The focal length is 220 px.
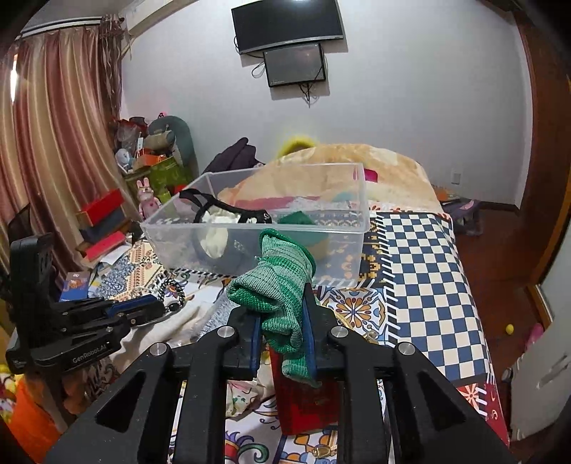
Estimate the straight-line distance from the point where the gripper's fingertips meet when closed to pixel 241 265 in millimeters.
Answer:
106

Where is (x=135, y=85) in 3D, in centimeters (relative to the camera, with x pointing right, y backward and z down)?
(-139.6, -141.2, -147.2)

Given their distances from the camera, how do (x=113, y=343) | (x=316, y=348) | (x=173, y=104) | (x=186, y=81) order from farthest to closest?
(x=173, y=104), (x=186, y=81), (x=113, y=343), (x=316, y=348)

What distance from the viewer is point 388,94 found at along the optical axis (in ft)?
3.732

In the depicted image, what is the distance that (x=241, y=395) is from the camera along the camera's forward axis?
0.120m

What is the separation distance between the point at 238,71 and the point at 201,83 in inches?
13.03

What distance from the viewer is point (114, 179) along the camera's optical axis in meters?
1.410

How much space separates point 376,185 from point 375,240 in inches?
18.12

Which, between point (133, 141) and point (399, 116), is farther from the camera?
point (133, 141)

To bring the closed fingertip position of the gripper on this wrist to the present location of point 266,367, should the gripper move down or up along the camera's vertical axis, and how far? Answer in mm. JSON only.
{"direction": "down", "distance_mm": 64}

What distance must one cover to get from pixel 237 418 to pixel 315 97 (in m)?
1.632

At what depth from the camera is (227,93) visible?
4.577 feet

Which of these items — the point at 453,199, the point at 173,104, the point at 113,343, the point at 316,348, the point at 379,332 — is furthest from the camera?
the point at 173,104

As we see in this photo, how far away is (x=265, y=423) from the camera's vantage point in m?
0.113

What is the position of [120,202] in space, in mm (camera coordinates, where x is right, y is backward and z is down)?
(-901, -1010, -196)

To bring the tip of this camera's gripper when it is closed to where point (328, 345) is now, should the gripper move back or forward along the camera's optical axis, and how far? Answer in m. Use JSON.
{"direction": "back", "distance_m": 0.058}

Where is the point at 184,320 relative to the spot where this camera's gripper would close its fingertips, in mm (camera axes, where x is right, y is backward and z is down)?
(-93, -60, 45)

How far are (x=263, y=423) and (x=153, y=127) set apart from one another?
2122mm

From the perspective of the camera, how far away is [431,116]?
3.671 feet

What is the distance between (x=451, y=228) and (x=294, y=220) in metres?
0.245

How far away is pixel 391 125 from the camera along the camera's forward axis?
4.151 ft

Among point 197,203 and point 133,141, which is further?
point 133,141

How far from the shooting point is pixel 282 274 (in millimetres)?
104

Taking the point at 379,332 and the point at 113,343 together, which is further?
the point at 379,332

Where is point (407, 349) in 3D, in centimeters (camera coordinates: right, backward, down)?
(4.5, -6.1, 4.0)

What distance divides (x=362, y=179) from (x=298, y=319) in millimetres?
193

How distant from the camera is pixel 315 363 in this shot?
0.063m
